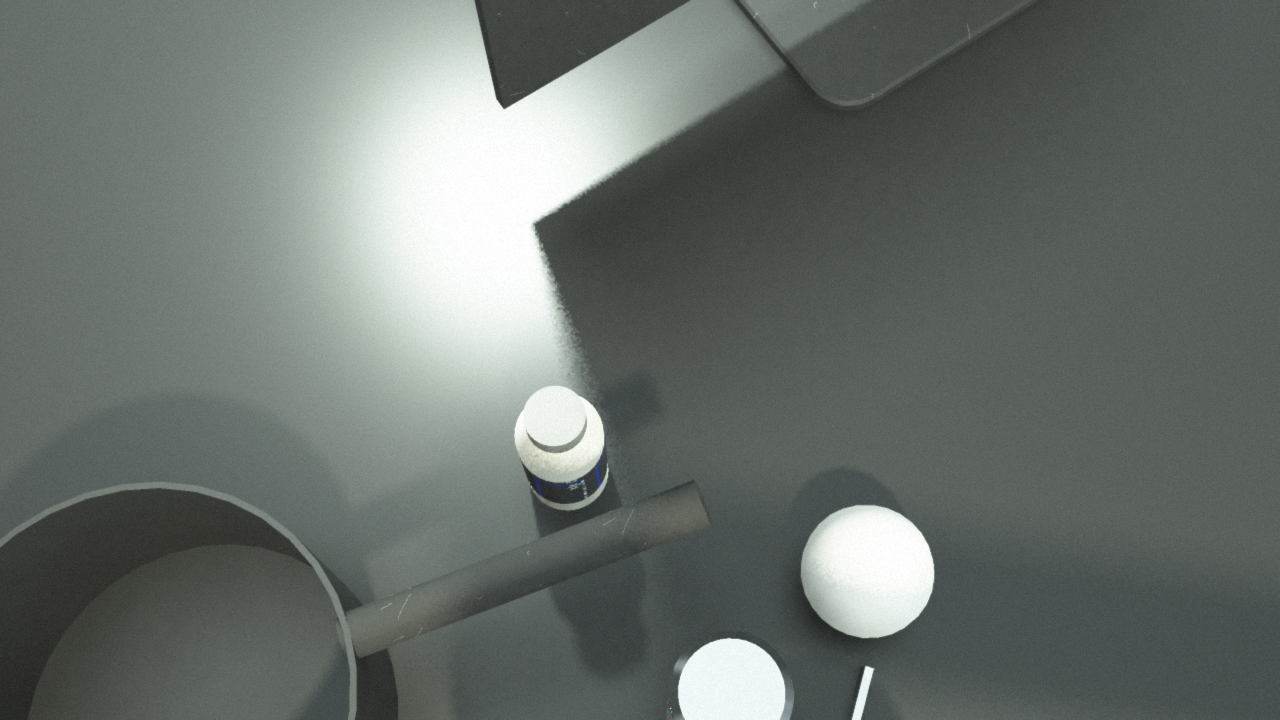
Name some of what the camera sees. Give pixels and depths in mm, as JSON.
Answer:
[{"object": "bottle", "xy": [562, 448], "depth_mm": 638}]

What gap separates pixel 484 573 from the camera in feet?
1.927

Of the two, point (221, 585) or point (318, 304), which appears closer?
point (221, 585)

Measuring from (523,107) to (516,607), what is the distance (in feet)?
0.991

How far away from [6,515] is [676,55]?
0.467m

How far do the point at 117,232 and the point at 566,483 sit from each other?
0.324 meters

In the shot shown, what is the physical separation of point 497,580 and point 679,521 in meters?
0.084

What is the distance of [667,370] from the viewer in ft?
2.468

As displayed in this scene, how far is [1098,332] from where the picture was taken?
0.756 metres

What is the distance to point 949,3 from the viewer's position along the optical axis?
81.9 centimetres

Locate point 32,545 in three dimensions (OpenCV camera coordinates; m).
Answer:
(-0.284, 0.087, 0.625)

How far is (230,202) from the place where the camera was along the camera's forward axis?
0.791 meters

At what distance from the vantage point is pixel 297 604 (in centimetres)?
70.7

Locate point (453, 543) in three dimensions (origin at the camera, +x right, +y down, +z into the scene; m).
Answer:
(-0.101, 0.099, 0.721)

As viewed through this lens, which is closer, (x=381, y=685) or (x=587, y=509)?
(x=381, y=685)

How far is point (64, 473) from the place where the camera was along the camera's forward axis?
0.737 metres

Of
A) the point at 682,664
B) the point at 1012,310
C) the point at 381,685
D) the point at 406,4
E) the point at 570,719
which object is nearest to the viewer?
the point at 682,664

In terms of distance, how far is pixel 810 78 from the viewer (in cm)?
80.3
